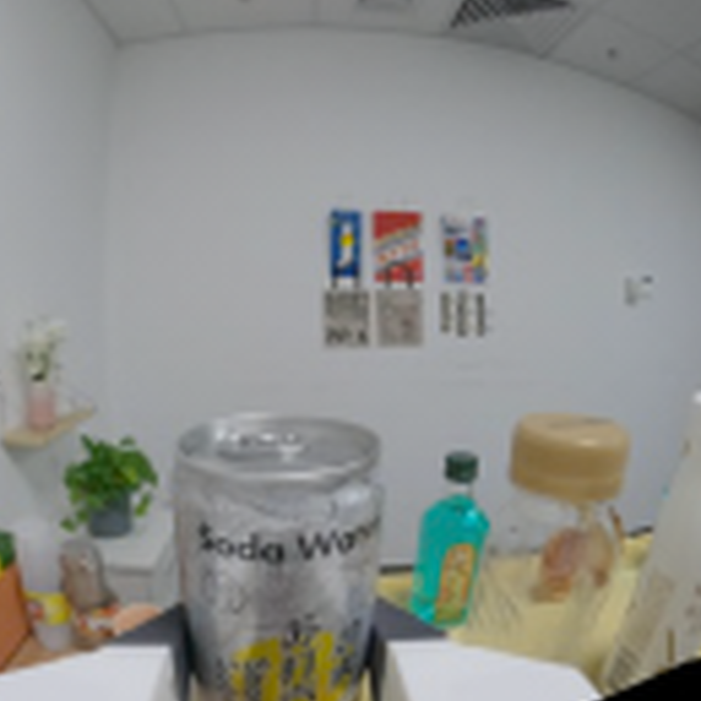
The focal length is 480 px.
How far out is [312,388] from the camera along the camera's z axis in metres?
1.938

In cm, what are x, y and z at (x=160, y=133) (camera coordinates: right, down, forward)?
(-77.6, -95.3, 177.2)

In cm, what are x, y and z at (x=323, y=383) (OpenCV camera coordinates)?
(-10.8, 13.3, 194.1)

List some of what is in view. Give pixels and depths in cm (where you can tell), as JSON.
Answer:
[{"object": "soda water can", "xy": [279, 600]}, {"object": "green bottle", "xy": [448, 540], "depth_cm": 22.9}, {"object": "small potted plant", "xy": [100, 491], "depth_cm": 114.8}, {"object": "tan lid", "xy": [573, 459], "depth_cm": 11.8}]

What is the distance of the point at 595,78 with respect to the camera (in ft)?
6.556

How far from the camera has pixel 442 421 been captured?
6.616 ft

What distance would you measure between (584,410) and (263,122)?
195.7cm

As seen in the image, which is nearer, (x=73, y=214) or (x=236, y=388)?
(x=73, y=214)

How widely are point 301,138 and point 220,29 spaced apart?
688 mm

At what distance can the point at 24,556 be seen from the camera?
0.488 meters

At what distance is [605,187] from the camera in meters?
2.039

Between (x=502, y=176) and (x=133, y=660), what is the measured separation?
2197 millimetres

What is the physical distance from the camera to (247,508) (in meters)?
0.093

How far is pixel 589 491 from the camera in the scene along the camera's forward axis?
4.61 inches

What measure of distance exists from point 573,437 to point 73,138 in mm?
1855

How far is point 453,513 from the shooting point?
235 mm

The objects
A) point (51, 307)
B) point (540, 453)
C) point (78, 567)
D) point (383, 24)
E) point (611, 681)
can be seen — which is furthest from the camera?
point (383, 24)

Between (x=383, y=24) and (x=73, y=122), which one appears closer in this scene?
(x=73, y=122)
